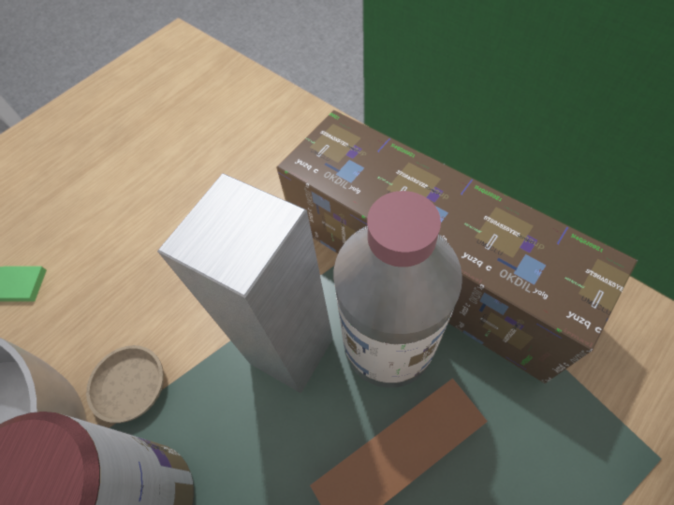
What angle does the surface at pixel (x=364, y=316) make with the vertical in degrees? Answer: 31
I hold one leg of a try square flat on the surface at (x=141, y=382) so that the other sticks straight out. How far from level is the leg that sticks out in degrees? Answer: 90
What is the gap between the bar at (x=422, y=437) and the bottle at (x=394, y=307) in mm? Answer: 15
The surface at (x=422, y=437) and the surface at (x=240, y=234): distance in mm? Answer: 177
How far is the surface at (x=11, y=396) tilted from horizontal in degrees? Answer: 0
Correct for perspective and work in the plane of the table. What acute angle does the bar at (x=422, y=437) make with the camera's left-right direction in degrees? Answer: 34
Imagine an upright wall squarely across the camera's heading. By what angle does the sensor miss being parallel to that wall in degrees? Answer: 60
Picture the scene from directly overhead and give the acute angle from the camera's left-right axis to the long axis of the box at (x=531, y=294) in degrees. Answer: 37
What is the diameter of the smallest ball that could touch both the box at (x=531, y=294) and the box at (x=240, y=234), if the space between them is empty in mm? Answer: 58
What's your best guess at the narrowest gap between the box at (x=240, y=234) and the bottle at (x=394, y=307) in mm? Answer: 8
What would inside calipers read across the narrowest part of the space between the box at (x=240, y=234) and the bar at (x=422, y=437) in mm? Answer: 52
